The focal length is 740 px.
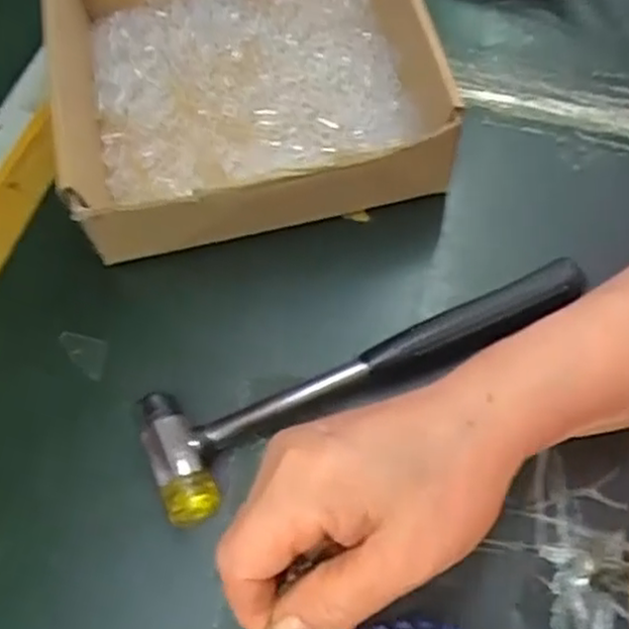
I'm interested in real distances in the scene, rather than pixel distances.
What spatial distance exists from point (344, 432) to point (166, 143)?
0.24 metres

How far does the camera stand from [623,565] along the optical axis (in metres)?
0.33

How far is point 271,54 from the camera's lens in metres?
0.46

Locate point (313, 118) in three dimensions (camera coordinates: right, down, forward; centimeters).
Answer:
(-0.1, -11.6, 43.7)

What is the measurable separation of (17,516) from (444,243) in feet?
0.86

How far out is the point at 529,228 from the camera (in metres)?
0.43

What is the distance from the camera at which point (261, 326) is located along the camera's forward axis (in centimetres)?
39.3

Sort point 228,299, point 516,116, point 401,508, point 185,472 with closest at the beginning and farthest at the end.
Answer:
1. point 401,508
2. point 185,472
3. point 228,299
4. point 516,116

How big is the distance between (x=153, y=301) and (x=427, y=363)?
148mm

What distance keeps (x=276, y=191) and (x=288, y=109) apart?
9.8 centimetres

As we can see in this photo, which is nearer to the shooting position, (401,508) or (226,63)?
(401,508)

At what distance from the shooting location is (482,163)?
43.5 centimetres

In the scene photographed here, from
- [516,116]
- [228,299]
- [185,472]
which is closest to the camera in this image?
[185,472]

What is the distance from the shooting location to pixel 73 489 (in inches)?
13.85

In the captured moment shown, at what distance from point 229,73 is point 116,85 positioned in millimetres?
69

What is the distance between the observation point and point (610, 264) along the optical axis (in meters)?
0.42

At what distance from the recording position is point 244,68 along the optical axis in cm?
46.0

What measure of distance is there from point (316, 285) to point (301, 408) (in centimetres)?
7.9

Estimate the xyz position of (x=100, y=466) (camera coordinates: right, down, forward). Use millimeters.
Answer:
(-102, 72, 355)

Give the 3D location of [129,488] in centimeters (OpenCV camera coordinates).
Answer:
(-8.7, 8.2, 35.2)

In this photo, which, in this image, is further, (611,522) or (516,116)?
(516,116)

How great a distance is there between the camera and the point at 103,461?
35.7cm

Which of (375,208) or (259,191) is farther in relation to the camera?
(375,208)
